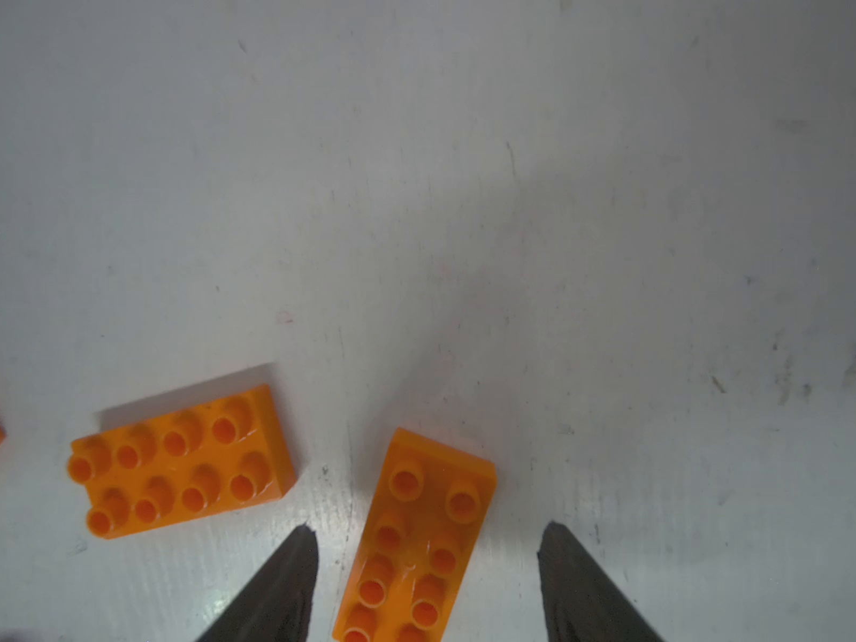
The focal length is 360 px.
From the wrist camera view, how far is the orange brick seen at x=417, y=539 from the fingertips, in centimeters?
0.4 centimeters.
